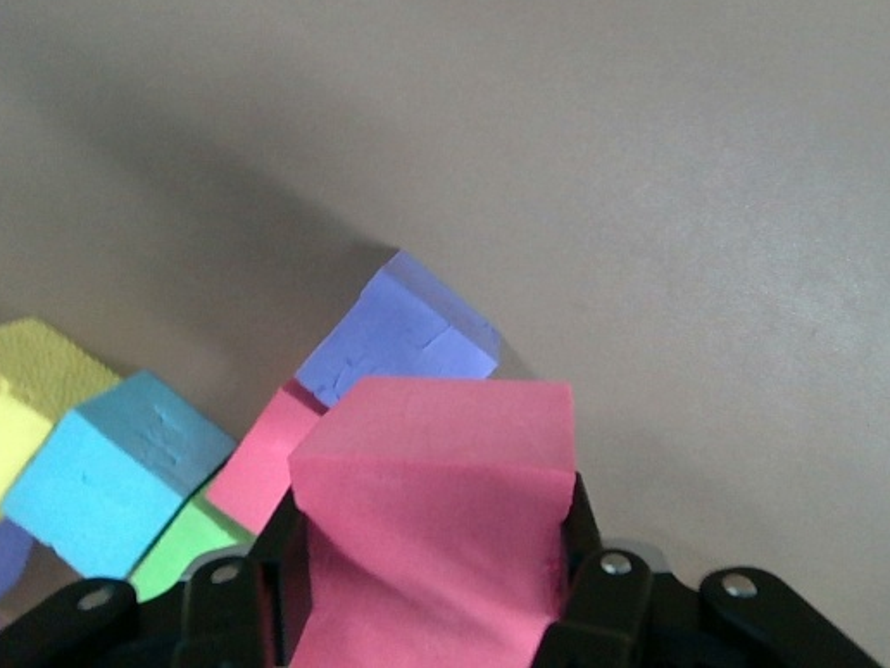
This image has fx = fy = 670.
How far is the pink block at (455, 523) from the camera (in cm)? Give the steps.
Physical span ≈ 5.1 cm
Endpoints: (311, 523), (559, 523)
Span in pixels = 559 - 311 = 248 px
Depth = focal length × physical span / span in pixels = 670 × 5.1 / 248 = 13.8 cm
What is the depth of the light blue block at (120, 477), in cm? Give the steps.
Physical span ≈ 6.1 cm
Endpoints: (58, 427), (170, 518)
Span in pixels = √((170 - 58)² + (518 - 427)²) = 144 px
Depth = focal length × physical span / span in pixels = 670 × 6.1 / 144 = 28.4 cm
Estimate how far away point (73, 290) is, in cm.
33.5
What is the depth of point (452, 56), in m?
0.313
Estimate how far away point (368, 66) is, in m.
0.315
